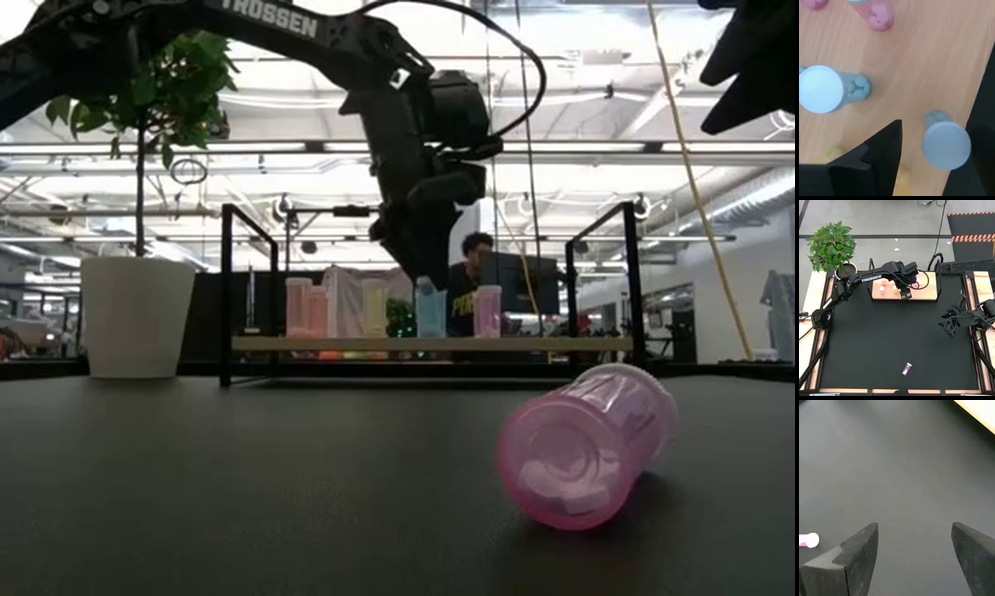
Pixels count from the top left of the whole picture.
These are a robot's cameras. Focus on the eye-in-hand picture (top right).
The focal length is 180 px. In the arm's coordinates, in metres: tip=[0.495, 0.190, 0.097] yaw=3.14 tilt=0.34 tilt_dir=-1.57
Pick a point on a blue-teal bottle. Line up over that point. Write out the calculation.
Blue-teal bottle: pixel (945, 142)
Spot straight below the gripper: (934, 130)
Offset right in the image ≈ 0.003 m
Offset up in the image ≈ -0.002 m
Image right, in the arm's axes = (cos(yaw), sin(yaw)) = (cos(3.14), sin(3.14)) = (-1.000, 0.002)
Image up, in the arm's axes = (-sin(yaw), cos(yaw)) = (-0.002, -1.000)
Move = offset right * image right + offset up * image up = 0.003 * (-1.000, 0.002) + (-0.002) * (-0.002, -1.000) = (-0.003, 0.002) m
Target = tip + move = (0.495, 0.190) + (-0.003, 0.002) = (0.492, 0.192) m
Distance to move = sqrt((-0.003)^2 + 0.002^2) = 0.004 m
Lined up to begin with (within 0.02 m)? 0.004 < 0.02, so yes
